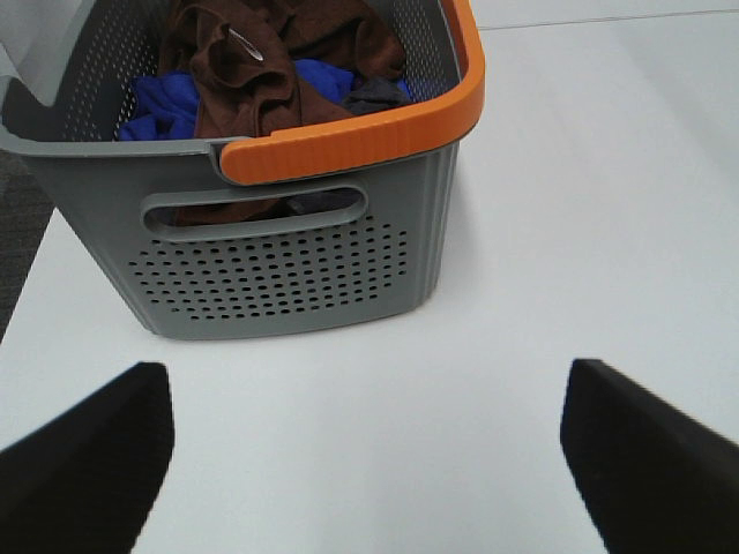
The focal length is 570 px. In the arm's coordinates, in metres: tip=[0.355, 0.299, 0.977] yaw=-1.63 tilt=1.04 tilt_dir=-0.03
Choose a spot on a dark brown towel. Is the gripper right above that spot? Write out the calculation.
Dark brown towel: pixel (260, 69)
Spot straight below the gripper: below the picture
Gap right in the picture ≈ -0.087 m
Gap up in the picture ≈ 0.336 m
Picture right, in the arm's axes = (cos(yaw), sin(yaw)) = (cos(-1.63), sin(-1.63)) = (-0.059, -0.998)
Picture up, in the arm's axes = (-sin(yaw), cos(yaw)) = (0.998, -0.059)
Move = gap right × picture right + gap up × picture up = -0.087 × (-0.059, -0.998) + 0.336 × (0.998, -0.059) = (0.340, 0.067) m
New position = tip + move = (0.355, 0.299) + (0.340, 0.067) = (0.695, 0.366) m
Distance to move = √(0.340² + 0.067²) = 0.347 m
Lined up (within 0.02 m)? 0.347 ≥ 0.02, so no
